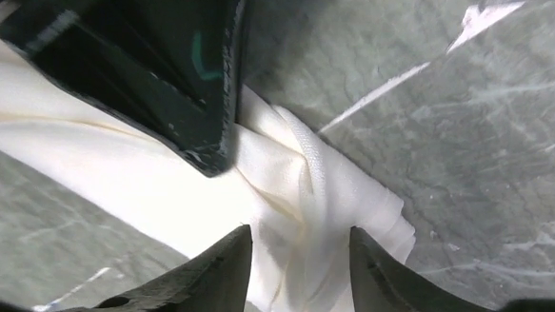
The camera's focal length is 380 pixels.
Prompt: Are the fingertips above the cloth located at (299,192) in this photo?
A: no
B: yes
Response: A: no

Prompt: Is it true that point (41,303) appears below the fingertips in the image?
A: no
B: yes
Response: B: yes

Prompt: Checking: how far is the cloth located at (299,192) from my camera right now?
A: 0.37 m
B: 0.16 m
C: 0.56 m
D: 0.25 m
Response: B: 0.16 m

